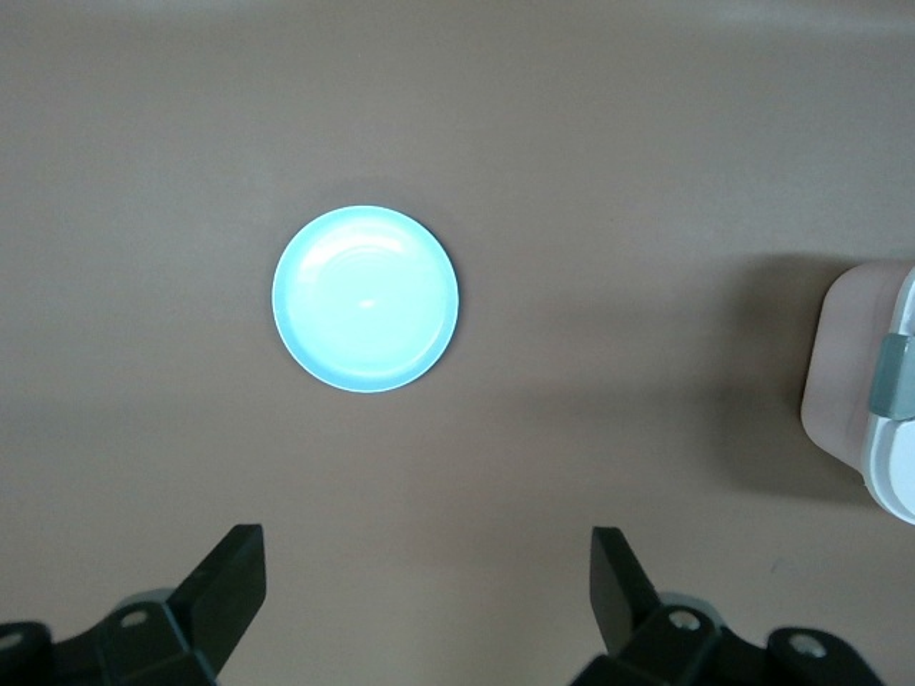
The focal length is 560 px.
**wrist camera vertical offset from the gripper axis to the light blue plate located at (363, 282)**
95 millimeters up.

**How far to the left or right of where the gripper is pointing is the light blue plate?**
90 millimeters left.

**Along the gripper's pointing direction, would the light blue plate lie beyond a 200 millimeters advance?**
Yes.

